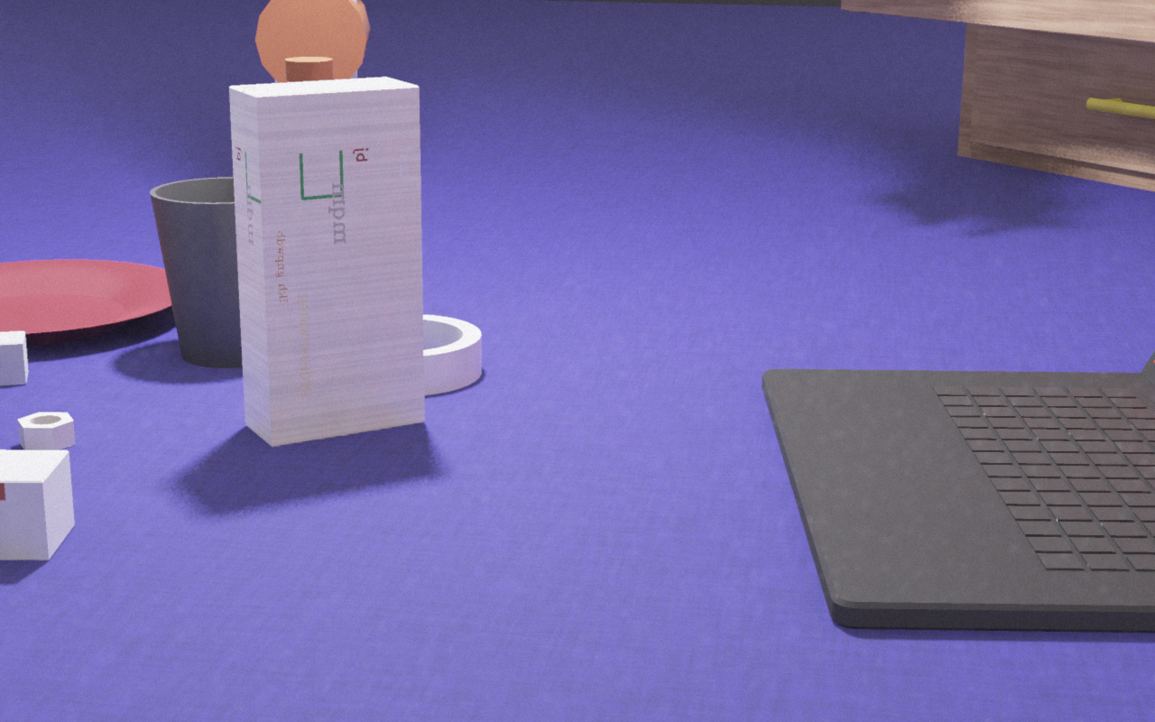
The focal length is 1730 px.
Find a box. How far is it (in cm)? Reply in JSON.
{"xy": [328, 256], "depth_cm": 90.3}
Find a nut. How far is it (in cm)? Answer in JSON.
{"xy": [46, 431], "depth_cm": 90.0}
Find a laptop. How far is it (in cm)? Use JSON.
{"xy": [974, 495], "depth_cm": 81.9}
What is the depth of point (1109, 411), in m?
0.94
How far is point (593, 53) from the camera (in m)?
2.77
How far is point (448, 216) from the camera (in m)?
1.51
